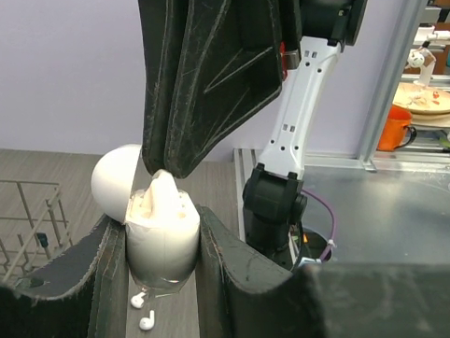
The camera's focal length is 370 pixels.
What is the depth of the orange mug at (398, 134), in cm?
83.9
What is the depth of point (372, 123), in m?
0.78
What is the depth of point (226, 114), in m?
0.17
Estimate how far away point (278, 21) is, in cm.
16.4
